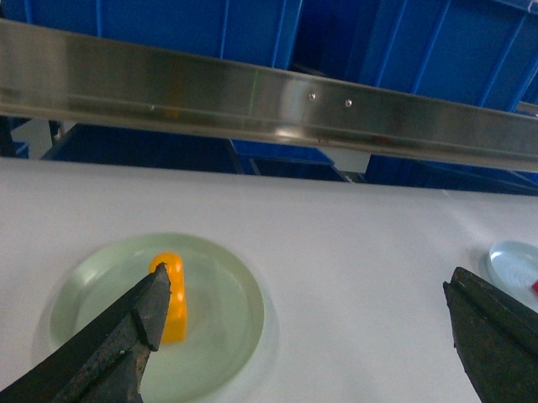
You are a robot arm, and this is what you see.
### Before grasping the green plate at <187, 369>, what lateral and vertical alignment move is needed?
0.08m left; 0.18m down.

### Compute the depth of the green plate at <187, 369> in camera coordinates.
0.27m.

